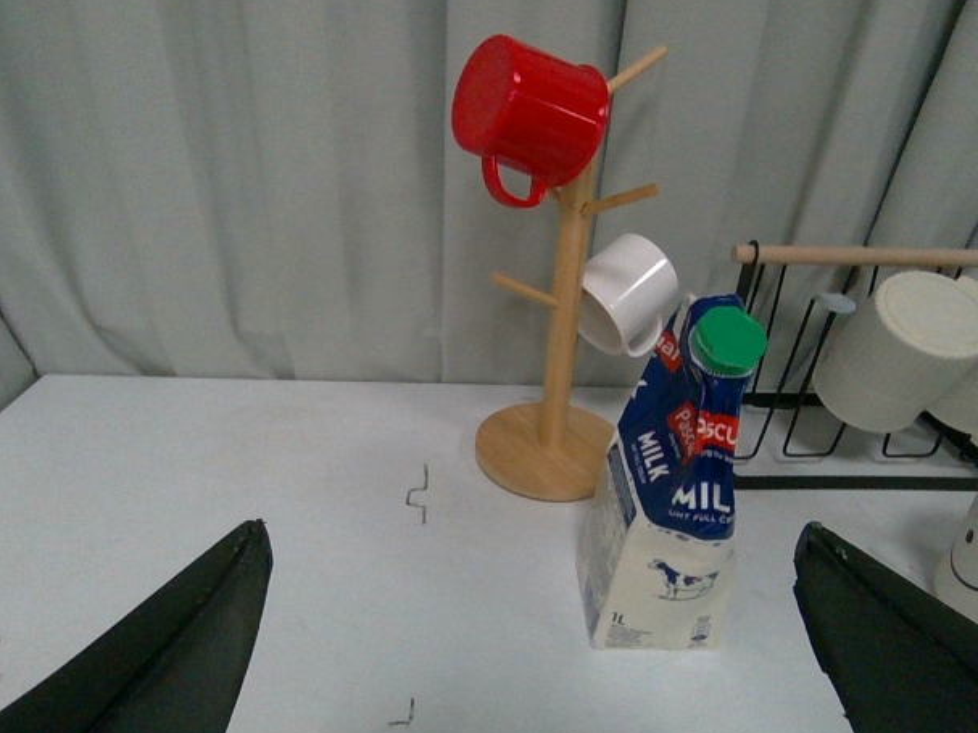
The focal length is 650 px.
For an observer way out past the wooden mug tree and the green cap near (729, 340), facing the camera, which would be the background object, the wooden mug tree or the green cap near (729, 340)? The green cap
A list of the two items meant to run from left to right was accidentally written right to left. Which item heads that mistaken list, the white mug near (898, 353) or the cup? The white mug
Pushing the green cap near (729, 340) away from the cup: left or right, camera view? Right
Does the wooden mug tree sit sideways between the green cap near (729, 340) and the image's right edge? No
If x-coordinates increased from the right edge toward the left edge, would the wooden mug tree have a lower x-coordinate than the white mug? No
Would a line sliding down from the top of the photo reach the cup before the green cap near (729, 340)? Yes
